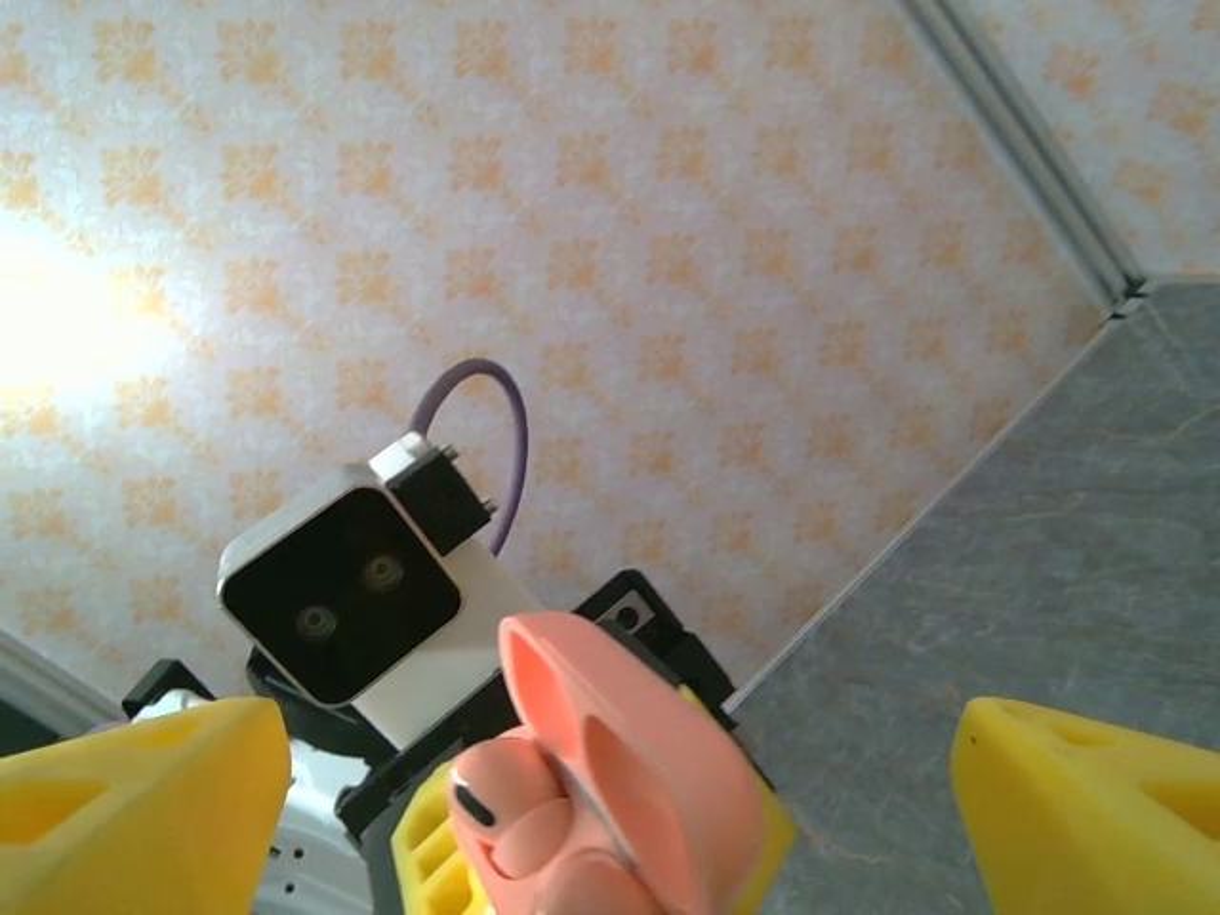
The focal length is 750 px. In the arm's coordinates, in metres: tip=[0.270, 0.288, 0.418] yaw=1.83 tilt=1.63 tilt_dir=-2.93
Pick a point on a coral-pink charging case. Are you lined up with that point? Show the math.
Coral-pink charging case: at (671, 801)
Going straight down, the gripper lands at: (620, 731)
Offset right in the picture ≈ 0.003 m
Offset up in the picture ≈ -0.009 m
Picture right, in the arm's axes = (cos(yaw), sin(yaw)) = (cos(1.83), sin(1.83)) = (-0.256, 0.967)
Picture up, in the arm's axes = (-sin(yaw), cos(yaw)) = (-0.967, -0.256)
Move = offset right * picture right + offset up * picture up = 0.003 * (-0.256, 0.967) + (-0.009) * (-0.967, -0.256) = (0.008, 0.005) m
Target = tip + move = (0.270, 0.288) + (0.008, 0.005) = (0.278, 0.293) m
Distance to move = sqrt(0.008^2 + 0.005^2) = 0.009 m
Lined up (within 0.02 m)? 0.009 < 0.02, so yes
